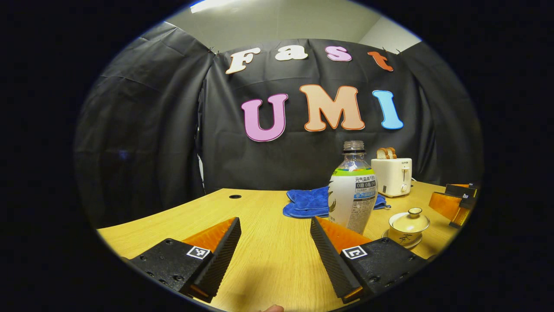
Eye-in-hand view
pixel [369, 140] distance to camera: 0.648 m
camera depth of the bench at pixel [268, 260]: 0.158 m
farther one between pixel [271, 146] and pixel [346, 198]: pixel [271, 146]
